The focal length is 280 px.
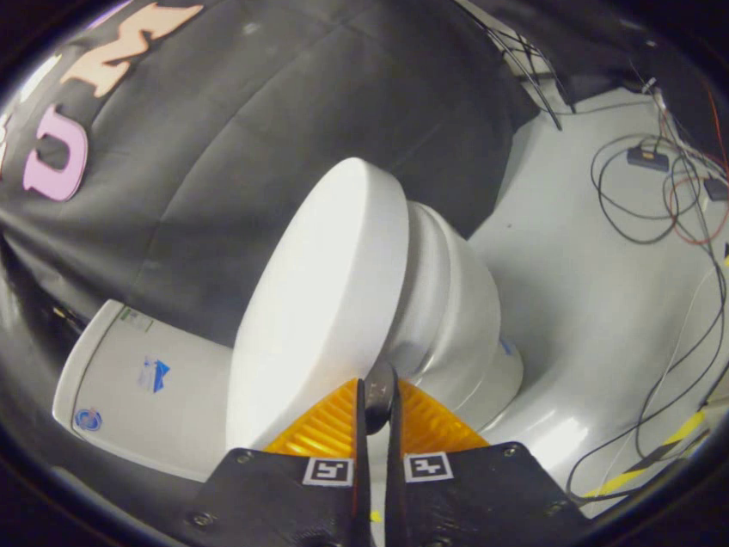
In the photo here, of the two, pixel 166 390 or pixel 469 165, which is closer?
pixel 166 390

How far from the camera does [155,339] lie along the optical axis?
1.321 ft

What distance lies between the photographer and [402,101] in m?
0.51

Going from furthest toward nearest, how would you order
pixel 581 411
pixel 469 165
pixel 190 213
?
pixel 469 165
pixel 190 213
pixel 581 411

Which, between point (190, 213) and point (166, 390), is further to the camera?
point (190, 213)

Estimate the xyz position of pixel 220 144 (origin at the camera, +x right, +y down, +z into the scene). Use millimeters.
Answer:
(-314, -321, 493)

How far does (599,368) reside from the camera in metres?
0.33

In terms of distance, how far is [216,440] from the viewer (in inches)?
12.57

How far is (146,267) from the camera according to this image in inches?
23.92

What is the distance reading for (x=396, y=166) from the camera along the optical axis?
0.61 meters

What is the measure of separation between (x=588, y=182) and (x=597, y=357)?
512mm

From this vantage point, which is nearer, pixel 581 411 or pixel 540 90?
pixel 581 411

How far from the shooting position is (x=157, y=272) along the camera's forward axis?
24.64 inches

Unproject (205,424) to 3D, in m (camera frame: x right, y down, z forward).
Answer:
(-0.255, 0.274, 0.334)

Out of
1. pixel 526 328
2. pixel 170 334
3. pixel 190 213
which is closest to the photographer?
pixel 170 334

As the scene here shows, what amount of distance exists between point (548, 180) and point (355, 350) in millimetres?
806

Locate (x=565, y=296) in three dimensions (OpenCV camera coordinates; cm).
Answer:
(41.8, 5.4, 48.0)

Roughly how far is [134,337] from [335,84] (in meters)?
0.69

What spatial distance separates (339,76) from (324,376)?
0.62 m

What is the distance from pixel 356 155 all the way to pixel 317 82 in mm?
215

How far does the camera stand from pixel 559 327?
17.76 inches

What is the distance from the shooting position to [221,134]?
481 mm

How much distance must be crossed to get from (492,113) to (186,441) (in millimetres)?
1037
